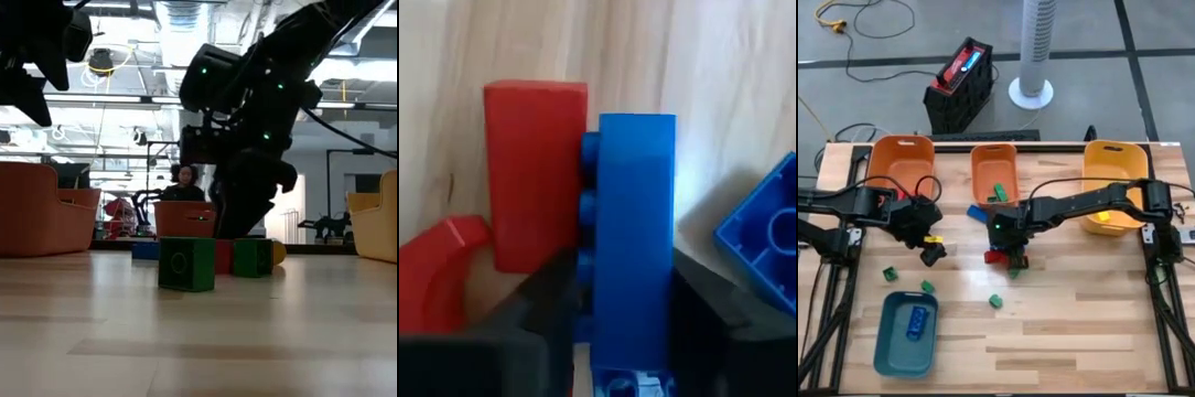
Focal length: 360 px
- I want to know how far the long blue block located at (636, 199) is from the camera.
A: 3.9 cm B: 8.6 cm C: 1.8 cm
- B
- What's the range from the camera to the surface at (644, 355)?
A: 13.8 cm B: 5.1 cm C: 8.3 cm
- C
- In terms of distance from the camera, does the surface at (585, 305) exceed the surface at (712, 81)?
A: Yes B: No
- B
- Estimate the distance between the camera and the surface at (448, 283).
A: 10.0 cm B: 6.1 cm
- A
